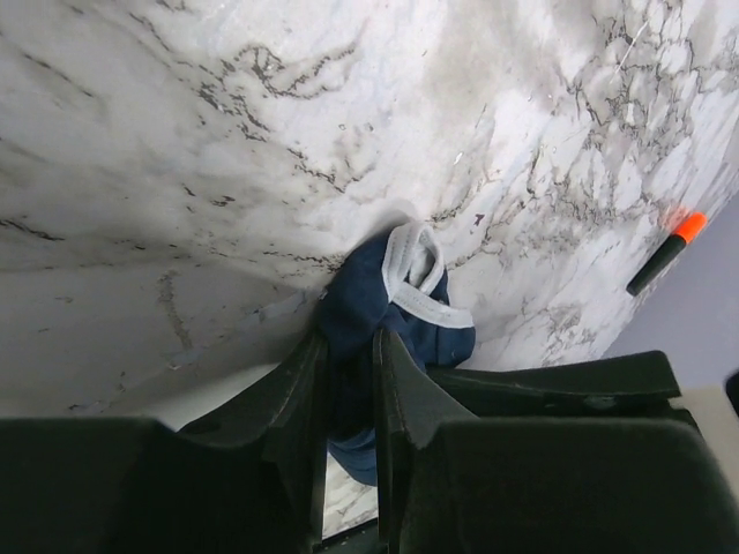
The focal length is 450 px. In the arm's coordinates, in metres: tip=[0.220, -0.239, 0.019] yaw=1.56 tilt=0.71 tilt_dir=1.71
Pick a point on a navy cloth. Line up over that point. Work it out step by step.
Navy cloth: pixel (355, 308)
Going straight down, the gripper lands at: (352, 339)
Offset right in the picture ≈ 0.001 m
Offset up in the picture ≈ 0.016 m
Picture right, in the arm's axes = (cos(yaw), sin(yaw)) = (cos(1.56), sin(1.56)) = (0.011, 1.000)
Picture up, in the arm's axes = (-sin(yaw), cos(yaw)) = (-1.000, 0.011)
Move = offset right × picture right + offset up × picture up = 0.001 × (0.011, 1.000) + 0.016 × (-1.000, 0.011) = (-0.016, 0.001) m
New position = tip + move = (0.220, -0.239) + (-0.016, 0.001) = (0.204, -0.238) m
Distance to move = √((-0.016)² + 0.001²) = 0.016 m
Lined up already (within 0.02 m)? 0.016 < 0.02, so yes
